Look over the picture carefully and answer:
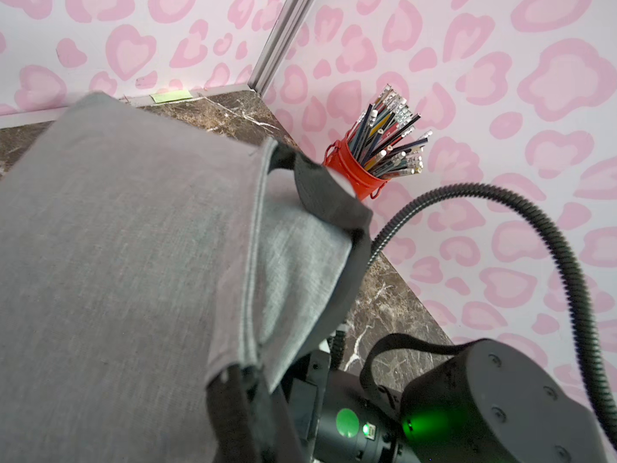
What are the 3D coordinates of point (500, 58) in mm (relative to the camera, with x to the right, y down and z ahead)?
(257, -223, 451)

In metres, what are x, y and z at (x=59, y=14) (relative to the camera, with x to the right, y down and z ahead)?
(-0.269, -0.220, 0.268)

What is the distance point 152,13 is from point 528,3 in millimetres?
480

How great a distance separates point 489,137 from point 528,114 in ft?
0.159

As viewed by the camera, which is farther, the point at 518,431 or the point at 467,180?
the point at 467,180

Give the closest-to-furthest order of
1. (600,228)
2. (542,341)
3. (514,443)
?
(514,443), (600,228), (542,341)

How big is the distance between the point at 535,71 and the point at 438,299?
376 millimetres

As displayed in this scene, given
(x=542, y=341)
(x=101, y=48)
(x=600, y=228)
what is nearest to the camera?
(x=101, y=48)

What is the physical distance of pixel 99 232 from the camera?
0.122m

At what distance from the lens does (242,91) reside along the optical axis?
1.838 ft

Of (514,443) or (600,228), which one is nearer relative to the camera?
(514,443)

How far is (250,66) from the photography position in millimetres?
581

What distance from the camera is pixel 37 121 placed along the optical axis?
297 mm

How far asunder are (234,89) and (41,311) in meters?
0.541

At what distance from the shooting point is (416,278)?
0.635 meters

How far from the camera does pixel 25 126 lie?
28.4 centimetres

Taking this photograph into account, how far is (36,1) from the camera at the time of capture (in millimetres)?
246

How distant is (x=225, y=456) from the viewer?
0.061m

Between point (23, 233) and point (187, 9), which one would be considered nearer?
point (23, 233)

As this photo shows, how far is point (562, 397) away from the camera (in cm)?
16.6

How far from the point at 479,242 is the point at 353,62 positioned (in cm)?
36.6

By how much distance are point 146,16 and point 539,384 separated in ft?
1.629

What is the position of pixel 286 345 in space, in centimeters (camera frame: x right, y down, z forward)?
(-0.9, 3.7, 10.2)
